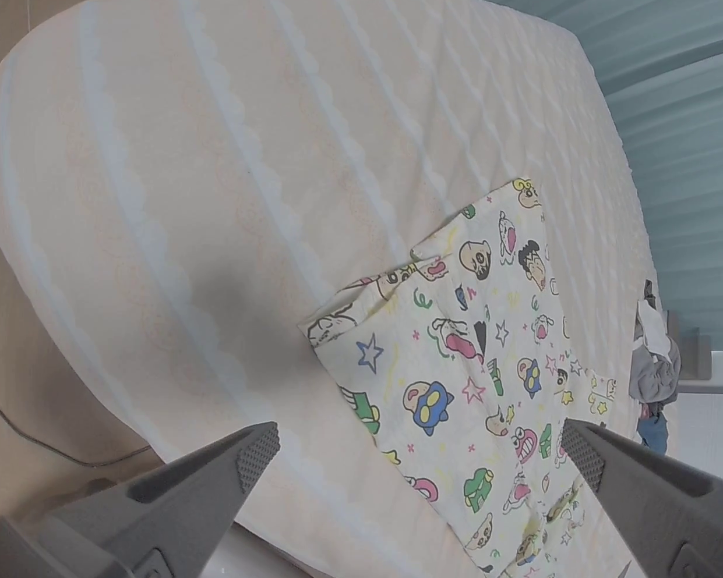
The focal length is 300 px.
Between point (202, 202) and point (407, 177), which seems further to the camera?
point (407, 177)

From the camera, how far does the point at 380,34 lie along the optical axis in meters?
0.26

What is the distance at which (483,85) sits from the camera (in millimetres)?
341

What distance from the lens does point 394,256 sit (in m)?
0.24

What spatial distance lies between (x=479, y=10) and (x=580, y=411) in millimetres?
699

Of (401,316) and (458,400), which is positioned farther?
(458,400)

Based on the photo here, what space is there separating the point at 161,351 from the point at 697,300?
2.23 metres

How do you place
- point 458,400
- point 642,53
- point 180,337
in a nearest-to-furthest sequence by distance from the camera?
point 180,337 → point 458,400 → point 642,53

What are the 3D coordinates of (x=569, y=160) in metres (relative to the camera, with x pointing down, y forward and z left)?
(-0.253, 0.468, -0.395)

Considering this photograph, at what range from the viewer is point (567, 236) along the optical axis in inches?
16.59

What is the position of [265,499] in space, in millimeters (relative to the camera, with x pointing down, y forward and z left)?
(140, 179, 69)

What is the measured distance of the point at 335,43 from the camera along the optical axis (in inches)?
8.97

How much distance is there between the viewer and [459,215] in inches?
10.39

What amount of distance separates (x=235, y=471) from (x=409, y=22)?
1.411 ft

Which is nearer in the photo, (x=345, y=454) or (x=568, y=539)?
(x=345, y=454)

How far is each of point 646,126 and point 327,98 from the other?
5.105 ft

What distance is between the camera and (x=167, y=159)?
0.16 metres

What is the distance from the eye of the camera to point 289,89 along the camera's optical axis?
203 mm

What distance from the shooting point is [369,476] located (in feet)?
0.68

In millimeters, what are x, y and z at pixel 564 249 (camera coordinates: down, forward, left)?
(-63, 411, -322)

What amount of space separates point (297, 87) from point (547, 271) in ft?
1.15

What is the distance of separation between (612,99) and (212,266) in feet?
5.42

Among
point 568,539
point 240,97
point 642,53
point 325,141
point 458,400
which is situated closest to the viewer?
point 240,97
